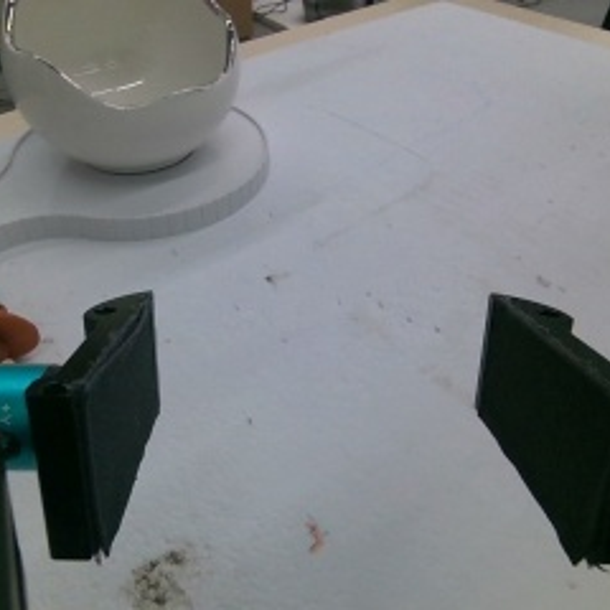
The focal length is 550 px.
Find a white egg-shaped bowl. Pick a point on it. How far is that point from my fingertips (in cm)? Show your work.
Where the fingertips would meet: at (314, 341), depth ≈ 11.4 cm
White egg-shaped bowl: at (123, 67), depth ≈ 37.1 cm
Forward = object depth - fingertip depth = 37.1 - 11.4 = 25.7 cm
Right of the fingertips ≈ -10.7 cm
Down from the fingertips ≈ -16.8 cm
Distance = √(forward² + right² + down²) = √(25.7² + (-10.7)² + (-16.8)²) = 32.5 cm
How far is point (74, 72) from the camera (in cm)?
35.5
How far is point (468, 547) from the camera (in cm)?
19.2
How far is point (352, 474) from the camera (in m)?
0.212
